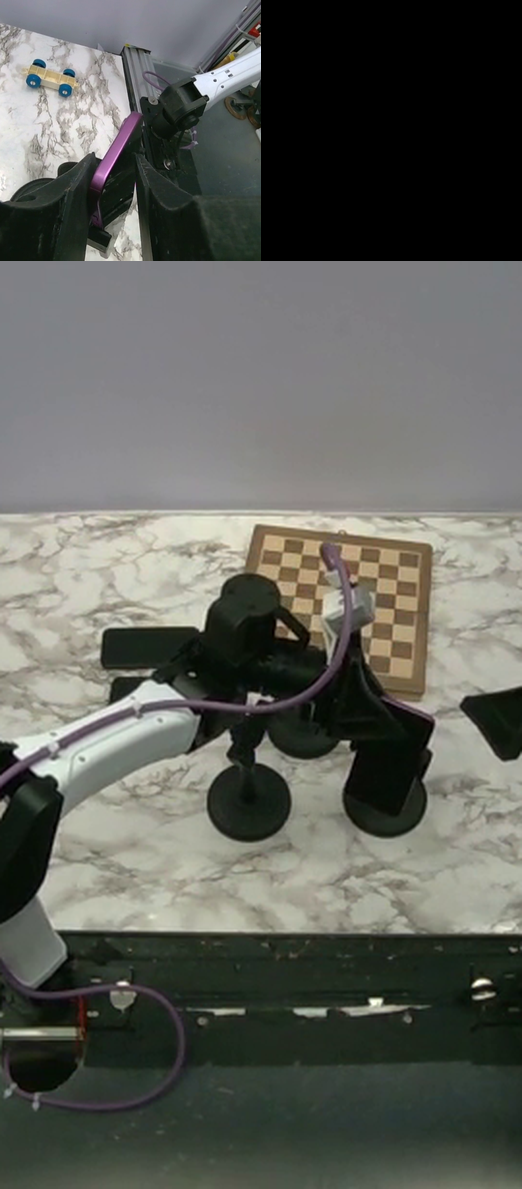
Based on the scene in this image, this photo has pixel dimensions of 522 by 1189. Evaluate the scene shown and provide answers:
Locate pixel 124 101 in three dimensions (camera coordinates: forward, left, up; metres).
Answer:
(0.529, 0.016, 0.071)

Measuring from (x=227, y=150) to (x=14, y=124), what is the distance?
533 mm

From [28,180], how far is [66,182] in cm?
28.5

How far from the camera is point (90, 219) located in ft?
0.458

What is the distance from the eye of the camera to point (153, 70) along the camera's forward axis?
65.5 centimetres

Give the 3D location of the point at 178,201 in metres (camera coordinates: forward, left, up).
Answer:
(0.071, -0.016, -0.024)

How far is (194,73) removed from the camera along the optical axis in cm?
76.1

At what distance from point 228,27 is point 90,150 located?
567 mm

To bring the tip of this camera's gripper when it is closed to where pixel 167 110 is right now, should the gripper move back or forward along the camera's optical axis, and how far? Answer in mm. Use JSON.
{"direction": "forward", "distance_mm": 272}

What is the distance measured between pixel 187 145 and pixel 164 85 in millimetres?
207

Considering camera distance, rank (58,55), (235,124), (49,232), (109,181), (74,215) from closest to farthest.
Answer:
(49,232), (74,215), (109,181), (58,55), (235,124)

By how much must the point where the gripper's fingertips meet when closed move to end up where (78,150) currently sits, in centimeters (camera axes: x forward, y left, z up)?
(25.4, 8.9, -1.8)

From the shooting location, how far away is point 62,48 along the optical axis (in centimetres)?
53.5

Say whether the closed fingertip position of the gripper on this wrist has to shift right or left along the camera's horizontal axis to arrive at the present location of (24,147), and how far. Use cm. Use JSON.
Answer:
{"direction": "left", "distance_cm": 17.3}

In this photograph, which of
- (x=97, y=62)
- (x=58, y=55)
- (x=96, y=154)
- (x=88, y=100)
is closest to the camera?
(x=96, y=154)

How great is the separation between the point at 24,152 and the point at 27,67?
0.207 metres

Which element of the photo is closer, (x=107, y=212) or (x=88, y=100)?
(x=107, y=212)

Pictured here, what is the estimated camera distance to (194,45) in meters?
0.698

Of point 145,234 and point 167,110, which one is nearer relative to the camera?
point 145,234

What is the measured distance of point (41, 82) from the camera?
1.433 feet

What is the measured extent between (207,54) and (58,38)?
18.87 inches

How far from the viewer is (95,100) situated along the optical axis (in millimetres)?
490

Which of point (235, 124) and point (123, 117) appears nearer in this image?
point (123, 117)

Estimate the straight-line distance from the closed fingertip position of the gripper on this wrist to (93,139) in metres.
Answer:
0.291

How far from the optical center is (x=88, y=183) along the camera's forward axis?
4.98 inches

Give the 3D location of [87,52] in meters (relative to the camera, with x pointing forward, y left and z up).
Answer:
(0.570, 0.115, 0.210)

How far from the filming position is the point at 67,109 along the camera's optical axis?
17.47 inches
